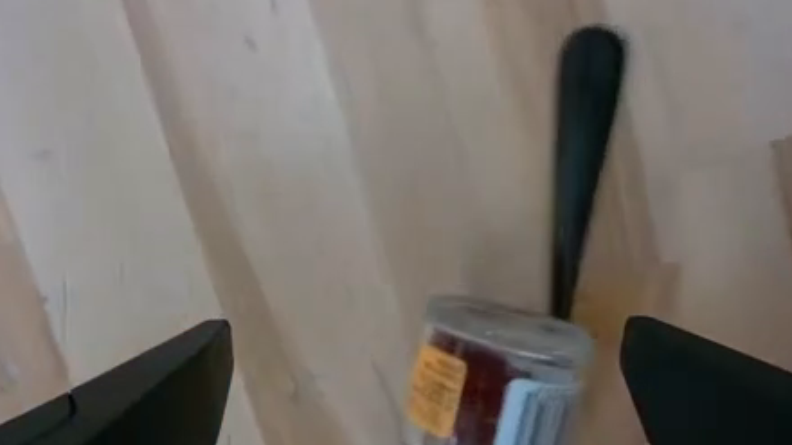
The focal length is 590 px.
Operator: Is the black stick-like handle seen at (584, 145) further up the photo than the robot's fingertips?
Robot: yes
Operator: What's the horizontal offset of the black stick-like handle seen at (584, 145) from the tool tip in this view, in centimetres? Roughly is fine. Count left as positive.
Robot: -5
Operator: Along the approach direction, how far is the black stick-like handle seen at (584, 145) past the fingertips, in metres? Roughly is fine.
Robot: 0.07
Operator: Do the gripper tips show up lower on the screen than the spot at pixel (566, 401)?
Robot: no
